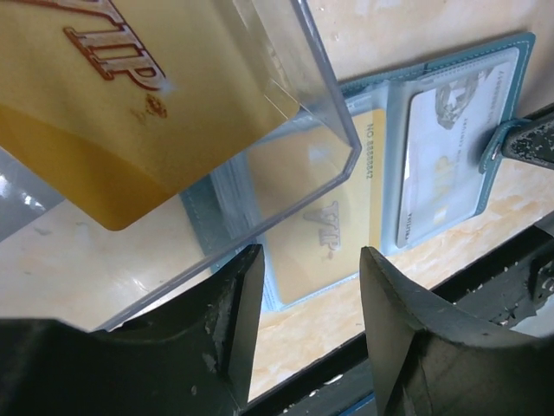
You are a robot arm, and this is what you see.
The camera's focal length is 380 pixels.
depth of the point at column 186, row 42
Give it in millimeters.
73 mm.
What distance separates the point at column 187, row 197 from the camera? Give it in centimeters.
About 13.9 cm from the camera.
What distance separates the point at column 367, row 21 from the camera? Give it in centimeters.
12.4 cm from the camera.
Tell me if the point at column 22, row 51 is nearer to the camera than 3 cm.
No
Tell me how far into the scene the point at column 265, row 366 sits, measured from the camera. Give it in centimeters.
22.8 cm from the camera.
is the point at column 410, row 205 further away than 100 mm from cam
Yes
